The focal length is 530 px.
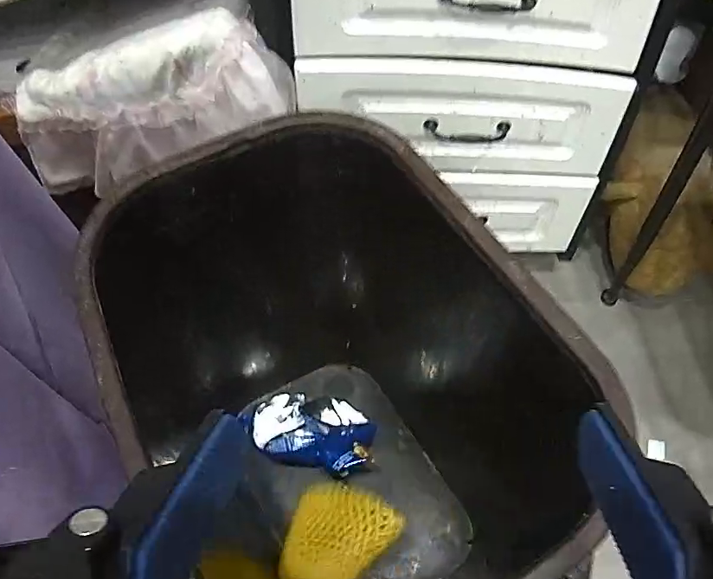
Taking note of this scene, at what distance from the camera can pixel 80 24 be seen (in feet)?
2.017

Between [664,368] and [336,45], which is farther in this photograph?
[664,368]

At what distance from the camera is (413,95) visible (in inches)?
23.99

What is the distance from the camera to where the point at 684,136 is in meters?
0.780

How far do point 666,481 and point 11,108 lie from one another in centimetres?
80.4

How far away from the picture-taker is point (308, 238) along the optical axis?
0.395 metres

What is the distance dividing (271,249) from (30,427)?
24.1cm

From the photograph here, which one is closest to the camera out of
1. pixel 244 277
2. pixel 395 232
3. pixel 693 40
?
pixel 395 232

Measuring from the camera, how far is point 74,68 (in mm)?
549

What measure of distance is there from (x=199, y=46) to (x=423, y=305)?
1.285ft

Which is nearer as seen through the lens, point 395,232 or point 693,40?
point 395,232

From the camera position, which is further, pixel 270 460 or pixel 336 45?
pixel 336 45

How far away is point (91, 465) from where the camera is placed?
21.8 cm

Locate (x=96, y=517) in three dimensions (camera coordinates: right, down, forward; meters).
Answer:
(-0.044, 0.038, 0.075)

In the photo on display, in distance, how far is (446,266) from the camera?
303mm

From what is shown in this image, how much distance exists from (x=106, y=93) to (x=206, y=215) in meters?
0.339

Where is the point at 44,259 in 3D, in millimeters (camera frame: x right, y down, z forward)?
(-218, -19, 324)

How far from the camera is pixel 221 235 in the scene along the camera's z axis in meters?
0.361

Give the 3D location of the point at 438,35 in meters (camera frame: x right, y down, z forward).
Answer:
(0.087, -0.286, 0.545)

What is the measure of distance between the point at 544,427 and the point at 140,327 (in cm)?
25.4

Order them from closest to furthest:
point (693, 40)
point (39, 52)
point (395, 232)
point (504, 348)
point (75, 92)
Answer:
point (504, 348)
point (395, 232)
point (75, 92)
point (39, 52)
point (693, 40)

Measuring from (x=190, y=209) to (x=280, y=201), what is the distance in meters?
0.064

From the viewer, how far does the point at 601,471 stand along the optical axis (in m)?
0.094
